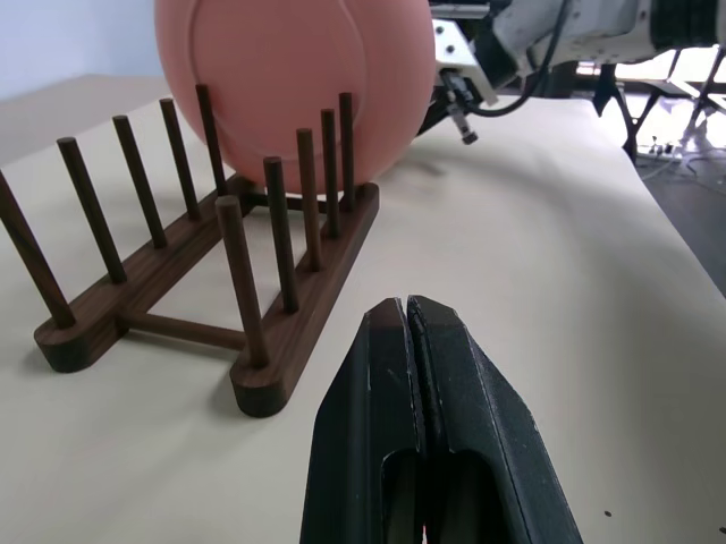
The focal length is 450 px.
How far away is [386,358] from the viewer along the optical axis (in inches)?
2.88

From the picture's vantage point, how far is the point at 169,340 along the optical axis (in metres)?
0.234

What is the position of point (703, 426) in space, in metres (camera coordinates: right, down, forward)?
(0.147, 0.067, 0.191)

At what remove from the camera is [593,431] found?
18.9cm

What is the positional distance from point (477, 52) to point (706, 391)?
1.034ft

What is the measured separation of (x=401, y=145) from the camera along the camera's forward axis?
1.035ft

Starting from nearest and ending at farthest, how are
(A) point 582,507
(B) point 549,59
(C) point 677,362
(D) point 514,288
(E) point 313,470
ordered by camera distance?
(E) point 313,470
(A) point 582,507
(C) point 677,362
(D) point 514,288
(B) point 549,59

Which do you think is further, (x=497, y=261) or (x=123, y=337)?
(x=497, y=261)

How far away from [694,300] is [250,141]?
1.018ft

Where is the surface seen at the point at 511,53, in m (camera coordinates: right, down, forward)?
(0.126, -0.189, 0.381)

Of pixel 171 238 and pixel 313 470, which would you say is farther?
pixel 171 238

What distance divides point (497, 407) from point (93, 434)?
186 millimetres

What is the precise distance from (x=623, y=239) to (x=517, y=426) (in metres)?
0.310

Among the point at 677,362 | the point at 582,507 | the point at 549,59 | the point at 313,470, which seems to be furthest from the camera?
the point at 549,59

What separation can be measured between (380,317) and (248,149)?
28.2 centimetres

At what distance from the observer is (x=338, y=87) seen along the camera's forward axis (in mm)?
288

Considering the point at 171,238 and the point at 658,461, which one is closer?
the point at 658,461

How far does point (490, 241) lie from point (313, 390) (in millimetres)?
174

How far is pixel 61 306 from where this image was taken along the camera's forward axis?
0.716 ft

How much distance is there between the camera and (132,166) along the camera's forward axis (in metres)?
0.244

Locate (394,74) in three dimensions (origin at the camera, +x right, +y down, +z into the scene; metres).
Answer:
(0.019, -0.123, 0.276)

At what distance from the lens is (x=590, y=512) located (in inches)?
6.29

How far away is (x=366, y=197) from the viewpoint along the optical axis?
1.115 feet
